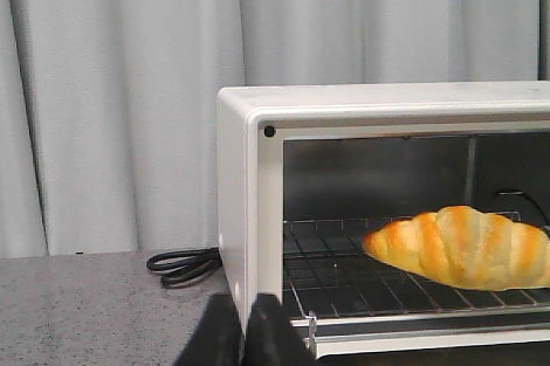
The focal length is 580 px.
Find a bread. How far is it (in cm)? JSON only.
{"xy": [459, 247], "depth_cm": 39.8}
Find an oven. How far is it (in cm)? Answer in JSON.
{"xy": [324, 165], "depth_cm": 64.8}
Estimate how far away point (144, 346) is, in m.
0.49
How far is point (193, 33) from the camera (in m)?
0.68
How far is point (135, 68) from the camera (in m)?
0.69
